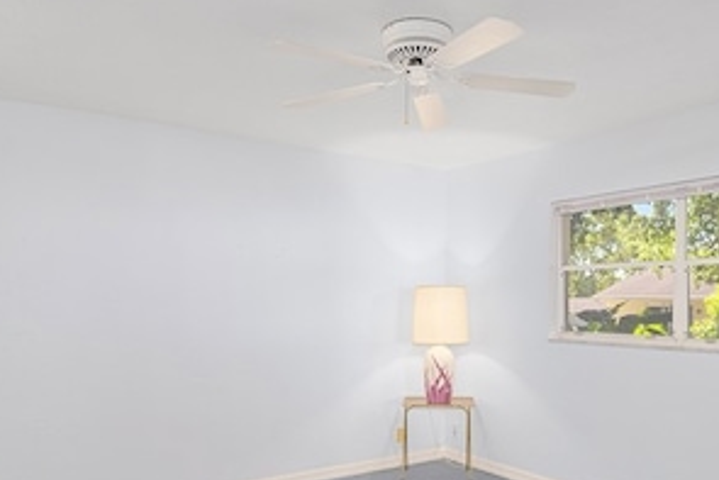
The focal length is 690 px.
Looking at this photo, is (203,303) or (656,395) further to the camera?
(203,303)

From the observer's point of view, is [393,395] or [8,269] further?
[393,395]

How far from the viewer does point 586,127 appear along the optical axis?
4.22 m

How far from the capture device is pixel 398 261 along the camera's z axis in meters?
5.35

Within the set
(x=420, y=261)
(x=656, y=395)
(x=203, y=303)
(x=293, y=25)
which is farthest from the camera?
(x=420, y=261)

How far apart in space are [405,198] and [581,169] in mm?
1452

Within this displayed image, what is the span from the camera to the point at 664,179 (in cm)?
392

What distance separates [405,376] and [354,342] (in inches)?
21.6

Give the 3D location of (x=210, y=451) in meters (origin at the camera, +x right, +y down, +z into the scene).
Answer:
(-0.95, 1.39, 4.46)

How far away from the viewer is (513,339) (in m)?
4.90

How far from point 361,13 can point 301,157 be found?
2.38 m

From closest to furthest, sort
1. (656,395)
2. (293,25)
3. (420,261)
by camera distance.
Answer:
(293,25) < (656,395) < (420,261)

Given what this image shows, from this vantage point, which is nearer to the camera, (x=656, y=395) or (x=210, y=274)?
(x=656, y=395)

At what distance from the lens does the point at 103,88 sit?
12.5ft

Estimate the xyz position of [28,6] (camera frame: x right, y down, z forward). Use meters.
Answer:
(-1.20, -0.85, 2.80)

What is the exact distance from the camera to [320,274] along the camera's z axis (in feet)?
16.5

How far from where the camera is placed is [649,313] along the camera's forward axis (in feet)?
13.4

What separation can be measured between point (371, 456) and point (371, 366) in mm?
685

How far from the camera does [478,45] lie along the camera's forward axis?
2.41 metres

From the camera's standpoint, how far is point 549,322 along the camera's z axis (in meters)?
4.63

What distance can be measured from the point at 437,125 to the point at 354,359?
2419 mm

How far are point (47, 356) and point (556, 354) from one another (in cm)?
315

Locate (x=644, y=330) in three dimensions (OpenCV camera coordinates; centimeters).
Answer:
(179, 57, 410)
